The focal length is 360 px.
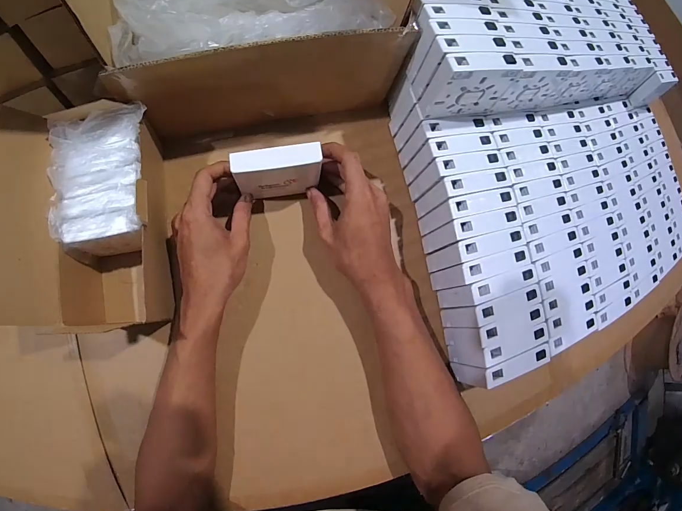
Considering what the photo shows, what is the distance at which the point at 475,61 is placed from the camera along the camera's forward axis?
0.271 m

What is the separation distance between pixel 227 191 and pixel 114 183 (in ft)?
0.421

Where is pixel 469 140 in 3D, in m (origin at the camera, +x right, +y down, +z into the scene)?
(0.140, -0.117, 0.355)

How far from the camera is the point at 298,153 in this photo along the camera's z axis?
312 millimetres

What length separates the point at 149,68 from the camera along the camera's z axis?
245 mm

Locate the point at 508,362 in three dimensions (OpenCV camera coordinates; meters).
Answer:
(0.170, 0.111, 0.324)

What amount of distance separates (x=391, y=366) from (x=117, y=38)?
1.309ft

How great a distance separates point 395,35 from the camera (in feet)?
0.953

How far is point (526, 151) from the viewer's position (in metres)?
0.369

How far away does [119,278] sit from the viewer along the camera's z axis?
13.42 inches

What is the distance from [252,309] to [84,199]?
203mm

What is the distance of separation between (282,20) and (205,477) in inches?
17.89

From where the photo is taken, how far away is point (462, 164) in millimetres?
348

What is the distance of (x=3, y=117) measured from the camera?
193 mm

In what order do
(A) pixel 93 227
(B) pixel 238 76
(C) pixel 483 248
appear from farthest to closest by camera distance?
(C) pixel 483 248
(B) pixel 238 76
(A) pixel 93 227

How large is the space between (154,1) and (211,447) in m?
0.416

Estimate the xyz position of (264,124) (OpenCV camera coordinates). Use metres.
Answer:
(-0.087, -0.151, 0.391)

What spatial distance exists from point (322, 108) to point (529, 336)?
33.9 centimetres

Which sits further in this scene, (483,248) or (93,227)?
(483,248)

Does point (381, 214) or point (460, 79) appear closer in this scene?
point (460, 79)

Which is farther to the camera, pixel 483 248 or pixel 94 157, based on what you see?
pixel 483 248

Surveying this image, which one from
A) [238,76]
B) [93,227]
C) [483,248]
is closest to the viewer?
[93,227]

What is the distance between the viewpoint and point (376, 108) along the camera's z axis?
426 mm
